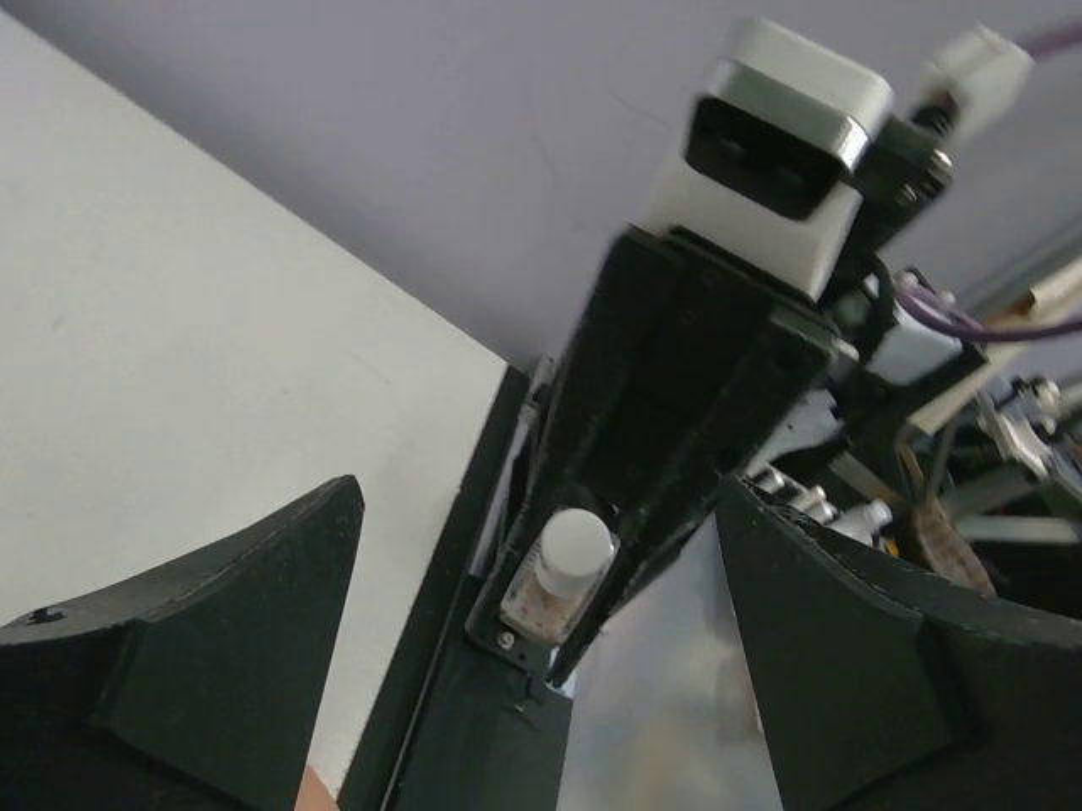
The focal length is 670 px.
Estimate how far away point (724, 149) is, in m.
0.181
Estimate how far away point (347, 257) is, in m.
0.739
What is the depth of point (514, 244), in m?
0.750
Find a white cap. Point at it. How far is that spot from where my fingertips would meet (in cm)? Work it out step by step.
Where the fingertips would meet: at (537, 491), depth ≈ 14.9 cm
White cap: at (577, 539), depth ≈ 15.6 cm
Forward = object depth - fingertip depth = 15.6 - 14.9 = 0.7 cm
Right of the fingertips ≈ 0.9 cm
Down from the fingertips ≈ 1.2 cm
Straight-line distance = sqrt(forward^2 + right^2 + down^2) = sqrt(0.7^2 + 0.9^2 + 1.2^2) = 1.7 cm
